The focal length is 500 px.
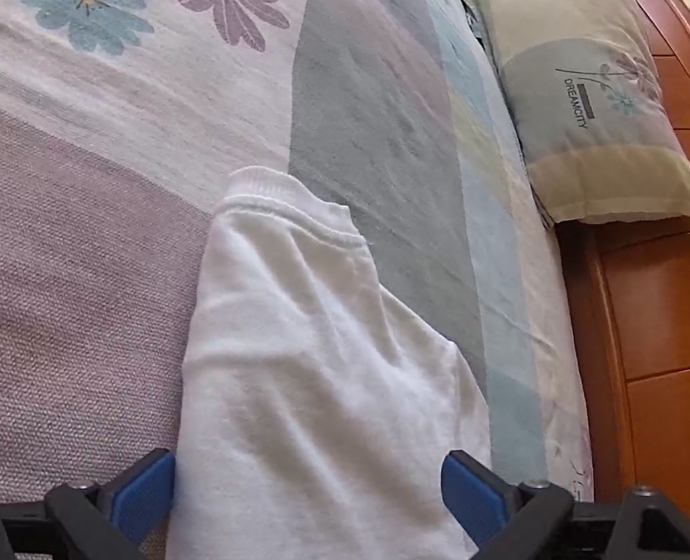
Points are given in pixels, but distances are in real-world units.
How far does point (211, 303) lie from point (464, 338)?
0.26m

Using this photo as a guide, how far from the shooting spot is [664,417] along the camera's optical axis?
69.0 centimetres

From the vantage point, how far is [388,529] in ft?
0.63

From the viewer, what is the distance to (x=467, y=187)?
496 mm

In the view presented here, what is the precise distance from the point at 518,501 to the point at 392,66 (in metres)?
0.41

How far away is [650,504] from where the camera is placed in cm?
7.6

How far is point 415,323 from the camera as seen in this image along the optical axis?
0.26 m

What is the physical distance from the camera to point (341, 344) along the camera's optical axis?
19.1cm

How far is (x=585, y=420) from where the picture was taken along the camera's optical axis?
0.73 metres

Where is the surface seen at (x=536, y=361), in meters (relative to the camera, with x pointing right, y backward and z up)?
(0.222, -0.540, -0.089)

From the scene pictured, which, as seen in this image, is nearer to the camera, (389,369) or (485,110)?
(389,369)

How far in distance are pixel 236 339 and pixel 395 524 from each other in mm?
112

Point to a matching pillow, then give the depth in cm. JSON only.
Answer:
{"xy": [592, 89], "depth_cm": 75.7}

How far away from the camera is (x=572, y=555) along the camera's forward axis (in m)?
0.08

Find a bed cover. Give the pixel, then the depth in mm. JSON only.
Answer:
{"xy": [2, 262], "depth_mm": 122}

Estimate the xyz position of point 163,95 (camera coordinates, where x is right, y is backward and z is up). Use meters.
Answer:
(-0.077, -0.198, 0.083)

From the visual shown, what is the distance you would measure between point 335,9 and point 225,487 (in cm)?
36.8

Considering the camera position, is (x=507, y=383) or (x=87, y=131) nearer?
(x=87, y=131)

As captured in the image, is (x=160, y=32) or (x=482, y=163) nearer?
(x=160, y=32)
